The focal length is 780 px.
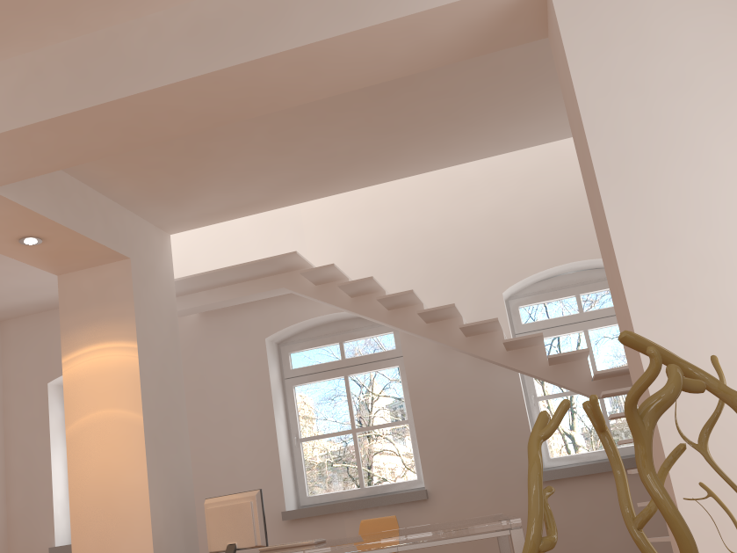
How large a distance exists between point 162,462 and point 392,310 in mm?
2207

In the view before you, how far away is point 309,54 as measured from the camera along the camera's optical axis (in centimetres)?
361

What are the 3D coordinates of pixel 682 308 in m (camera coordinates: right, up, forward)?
(1.15, -0.12, 2.88)

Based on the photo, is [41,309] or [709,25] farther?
[41,309]

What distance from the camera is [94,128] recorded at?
155 inches

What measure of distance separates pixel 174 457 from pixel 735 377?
4.24 meters

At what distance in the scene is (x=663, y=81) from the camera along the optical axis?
10.2 ft

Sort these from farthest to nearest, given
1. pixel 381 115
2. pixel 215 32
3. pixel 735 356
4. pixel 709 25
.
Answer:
pixel 381 115 > pixel 215 32 > pixel 709 25 > pixel 735 356

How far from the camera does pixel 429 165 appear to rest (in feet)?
19.9

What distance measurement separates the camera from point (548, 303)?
29.6 ft

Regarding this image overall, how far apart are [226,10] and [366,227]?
396cm

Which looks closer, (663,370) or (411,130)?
(663,370)

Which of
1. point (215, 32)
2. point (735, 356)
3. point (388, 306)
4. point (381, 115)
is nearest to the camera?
point (735, 356)

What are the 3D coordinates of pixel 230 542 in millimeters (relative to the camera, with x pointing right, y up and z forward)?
(-935, -1803, 5224)

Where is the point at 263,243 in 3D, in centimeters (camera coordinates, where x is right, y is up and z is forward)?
(-105, 33, 773)

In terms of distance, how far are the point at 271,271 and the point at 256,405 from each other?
1420mm

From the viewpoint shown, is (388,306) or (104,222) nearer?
(104,222)

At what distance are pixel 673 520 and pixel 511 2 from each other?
322 cm

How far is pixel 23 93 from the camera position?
386 centimetres

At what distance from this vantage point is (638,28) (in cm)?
318

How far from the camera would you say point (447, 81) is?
4.86 meters

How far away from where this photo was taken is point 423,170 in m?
6.14

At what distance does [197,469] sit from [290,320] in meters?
1.67
